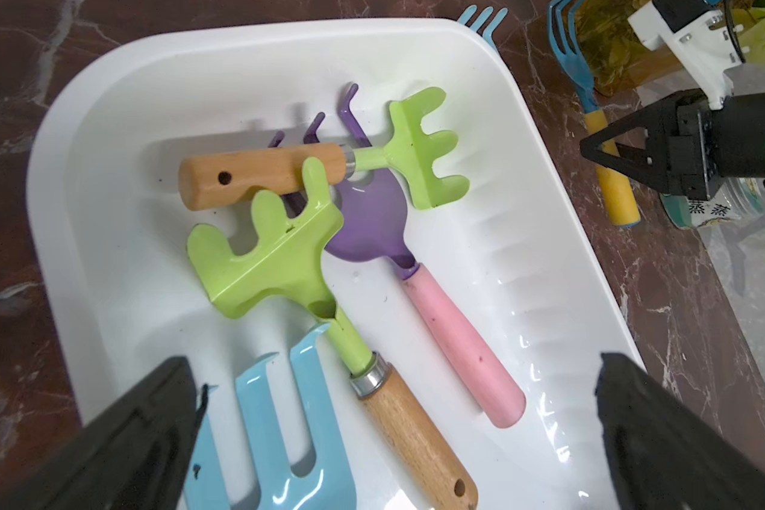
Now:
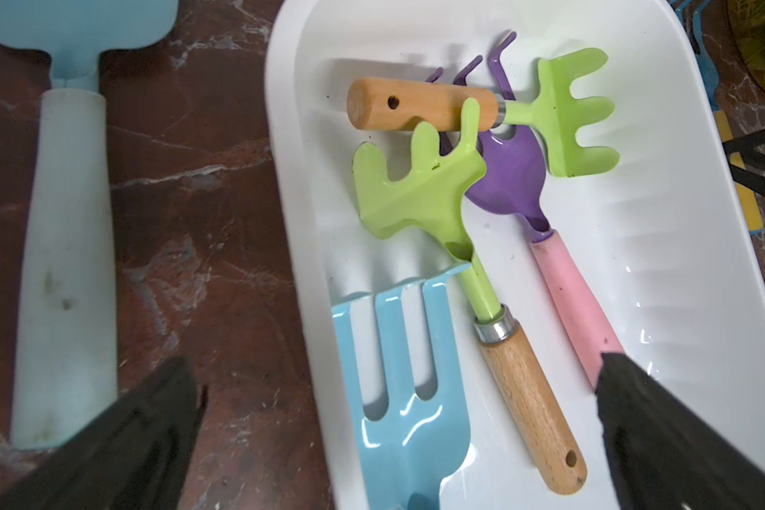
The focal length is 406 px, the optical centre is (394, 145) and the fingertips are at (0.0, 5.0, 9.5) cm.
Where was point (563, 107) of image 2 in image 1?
[419, 143]
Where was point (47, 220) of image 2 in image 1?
out of view
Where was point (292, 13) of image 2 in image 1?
[60, 119]
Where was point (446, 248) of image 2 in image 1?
[310, 310]
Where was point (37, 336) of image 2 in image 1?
out of view
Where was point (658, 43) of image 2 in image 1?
[486, 77]
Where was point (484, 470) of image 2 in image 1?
out of view
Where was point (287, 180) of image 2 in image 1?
[63, 304]
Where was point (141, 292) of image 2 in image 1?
out of view
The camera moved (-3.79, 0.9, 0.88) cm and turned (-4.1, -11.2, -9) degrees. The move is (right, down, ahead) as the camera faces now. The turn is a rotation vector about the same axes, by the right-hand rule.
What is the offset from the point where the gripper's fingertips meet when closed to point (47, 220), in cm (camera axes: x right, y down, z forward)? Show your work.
Same point in image 1: out of view, so can't triangulate
Depth by eye ≈ 12.5 cm
Right of the camera = (x − centre x) × depth ÷ focal length = (47 − 394) × 12.5 ÷ 406 = -10.7 cm
Down from the camera = (y − centre y) × depth ÷ focal length = (220 − 145) × 12.5 ÷ 406 = 2.3 cm
Offset = (right, down, depth) − fingertips = (-10.7, 2.3, 12.5) − (0.0, 5.0, 9.5) = (-10.7, -2.7, 3.0) cm
Between the fingers? no
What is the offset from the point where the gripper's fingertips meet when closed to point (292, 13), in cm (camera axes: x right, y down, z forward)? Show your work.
Same point in image 1: (60, 119)
Lens distortion: small
Corrected for the turn = (60, 119) rotated by (4.1, 11.2, 9) degrees = (182, 54)
Parallax in x = 182 − 292 = -110 px
Pixels from centre = 182 − 394 = -212 px
Depth = (focal length × move right − pixels from centre × move ahead) ÷ parallax = (406 × (-3.79) − (-212) × 0.88) ÷ (-110) = (-1538.74 − (-186.56)) ÷ (-110) = -1352.18 ÷ (-110) = 12.3 cm
Right of the camera ≈ -3.1 cm
Down from the camera ≈ -3.8 cm
Offset = (right, down, depth) − fingertips = (-3.1, -3.8, 12.3) − (0.0, 5.0, 9.5) = (-3.1, -8.8, 2.8) cm
Between the fingers? no
